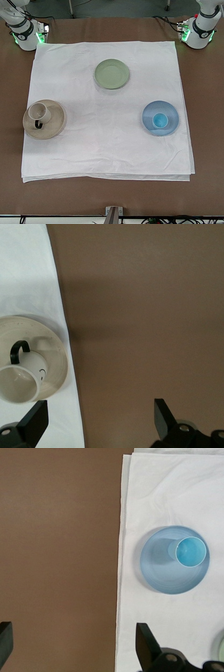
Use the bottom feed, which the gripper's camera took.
Verify: width of the plate at [158, 571] > 0.09 m? yes
What depth does the camera see the plate at [158, 571] at in m? 0.610
Please compute the straight-line distance between the plate at [158, 571] and the cup at [191, 552]. I need it in m. 0.102
what depth is the cup at [191, 552] at
I need it in m. 0.568
